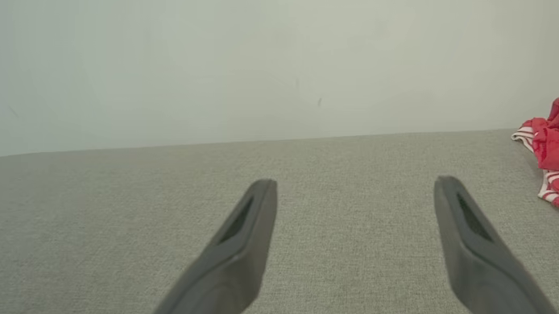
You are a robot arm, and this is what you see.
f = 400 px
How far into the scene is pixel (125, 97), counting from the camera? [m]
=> approx. 0.755 meters
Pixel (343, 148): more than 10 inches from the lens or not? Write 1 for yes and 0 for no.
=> 1
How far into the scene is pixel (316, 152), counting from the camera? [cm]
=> approx. 47.0 centimeters
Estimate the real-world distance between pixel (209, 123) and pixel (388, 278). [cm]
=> approx. 52.4 centimeters
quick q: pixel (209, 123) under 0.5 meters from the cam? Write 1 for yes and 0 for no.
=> 0
